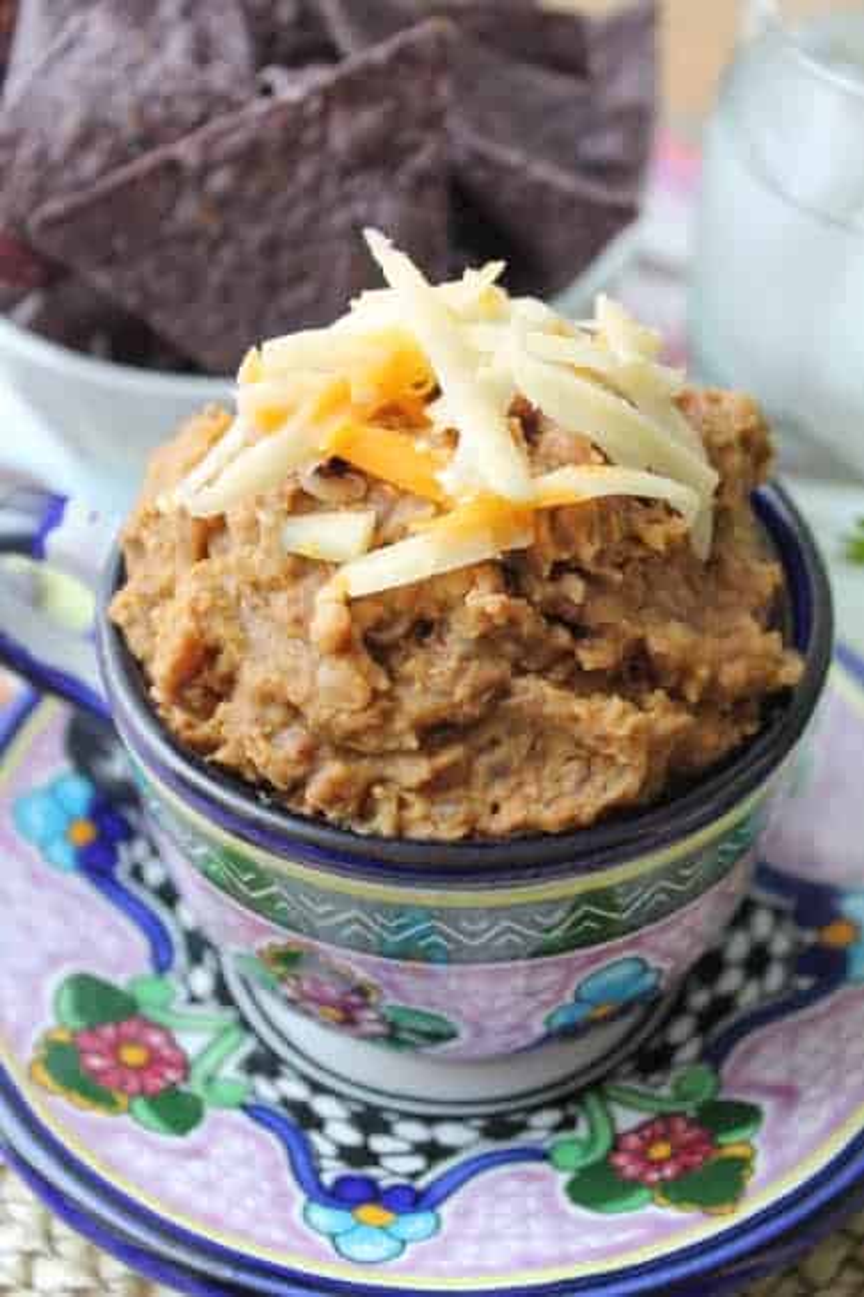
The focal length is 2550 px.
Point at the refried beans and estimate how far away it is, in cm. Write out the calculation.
Location: (465, 647)
Opposite edges: (130, 647), (783, 641)
Size in the image = √((783 - 130)² + (647 - 641)²) = 653 px
Real size ≈ 8.1 cm
Depth = focal length · real size / size in the image = 2550 · 8.1 / 653 = 31.6 cm
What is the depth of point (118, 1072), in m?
0.353
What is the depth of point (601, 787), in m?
0.311
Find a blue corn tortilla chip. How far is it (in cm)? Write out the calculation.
Location: (272, 206)
Opposite edges: (100, 290), (443, 118)
Size in the image = √((443 - 100)² + (290 - 118)²) = 384 px
Real size ≈ 6.7 cm
Depth = focal length · real size / size in the image = 2550 · 6.7 / 384 = 44.5 cm
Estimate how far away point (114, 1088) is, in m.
0.349
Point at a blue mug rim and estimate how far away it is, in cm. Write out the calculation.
Location: (491, 855)
Opposite edges: (162, 783), (815, 705)
Size in the image = √((815 - 162)² + (783 - 705)²) = 658 px
Real size ≈ 8.2 cm
Depth = focal length · real size / size in the image = 2550 · 8.2 / 658 = 31.8 cm
